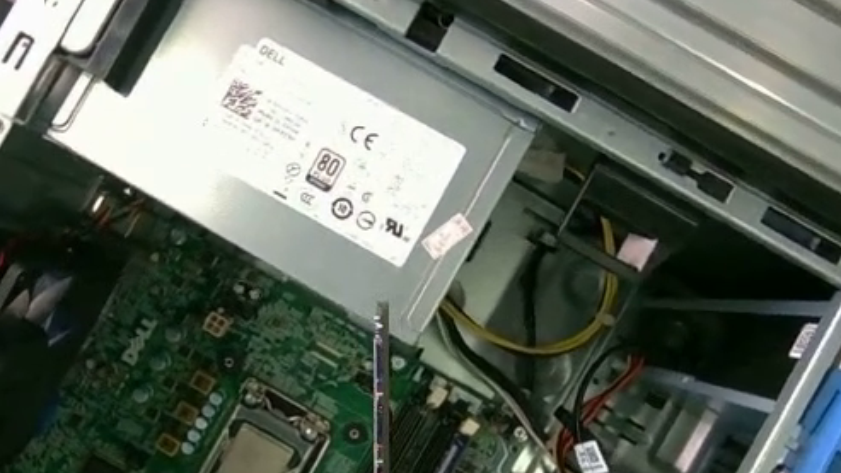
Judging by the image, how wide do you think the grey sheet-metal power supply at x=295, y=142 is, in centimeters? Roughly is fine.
Looks like 8 cm.
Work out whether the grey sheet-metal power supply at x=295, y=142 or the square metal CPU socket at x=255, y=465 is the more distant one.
My answer is the square metal CPU socket.
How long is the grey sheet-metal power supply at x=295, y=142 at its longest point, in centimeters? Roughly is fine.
I'd say 11 cm.
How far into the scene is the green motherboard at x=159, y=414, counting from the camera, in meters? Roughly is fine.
Approximately 0.35 m.
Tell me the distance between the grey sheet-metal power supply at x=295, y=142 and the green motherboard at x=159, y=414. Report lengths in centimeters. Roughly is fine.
Just about 20 cm.
